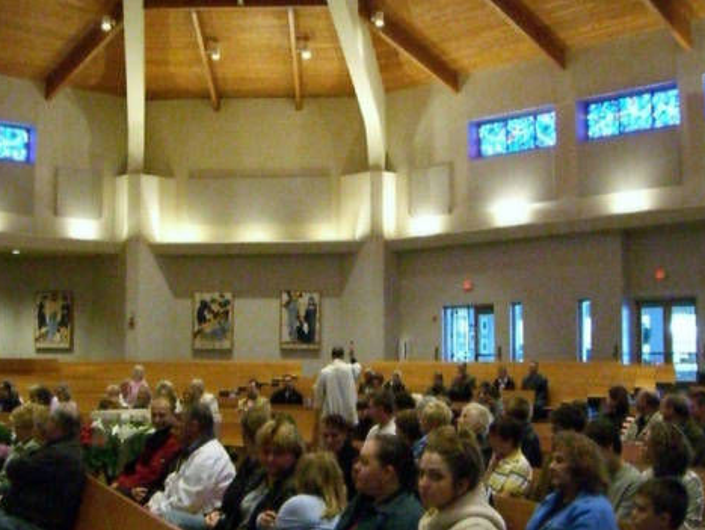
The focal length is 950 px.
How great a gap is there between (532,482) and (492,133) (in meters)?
14.5

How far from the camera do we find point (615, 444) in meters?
4.24

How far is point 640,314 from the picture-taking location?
16.6 metres

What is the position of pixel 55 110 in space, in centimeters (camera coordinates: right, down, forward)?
(-615, -318, 1971)

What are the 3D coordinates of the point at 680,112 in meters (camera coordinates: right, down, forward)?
(5.41, -2.52, 15.99)

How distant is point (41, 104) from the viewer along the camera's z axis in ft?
64.0

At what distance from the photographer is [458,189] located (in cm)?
1897

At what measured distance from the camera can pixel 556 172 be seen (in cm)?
1755

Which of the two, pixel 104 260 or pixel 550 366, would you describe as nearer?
pixel 550 366

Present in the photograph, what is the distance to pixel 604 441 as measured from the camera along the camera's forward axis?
13.9 feet

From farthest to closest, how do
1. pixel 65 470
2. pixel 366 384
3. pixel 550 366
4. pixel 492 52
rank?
1. pixel 492 52
2. pixel 550 366
3. pixel 366 384
4. pixel 65 470

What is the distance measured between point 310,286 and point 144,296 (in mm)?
3490

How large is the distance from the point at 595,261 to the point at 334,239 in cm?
568

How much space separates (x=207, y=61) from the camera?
19.1 m

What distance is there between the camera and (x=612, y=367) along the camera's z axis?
1431 cm

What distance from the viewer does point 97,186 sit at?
20043 millimetres

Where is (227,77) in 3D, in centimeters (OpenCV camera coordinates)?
(-263, -392, 2007)

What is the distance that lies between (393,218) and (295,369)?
379 centimetres

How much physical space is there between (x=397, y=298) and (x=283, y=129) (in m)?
4.49

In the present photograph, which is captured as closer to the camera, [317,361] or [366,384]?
[366,384]

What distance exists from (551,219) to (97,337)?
32.4 feet

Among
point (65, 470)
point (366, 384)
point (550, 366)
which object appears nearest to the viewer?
point (65, 470)

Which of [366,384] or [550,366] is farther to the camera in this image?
[550,366]
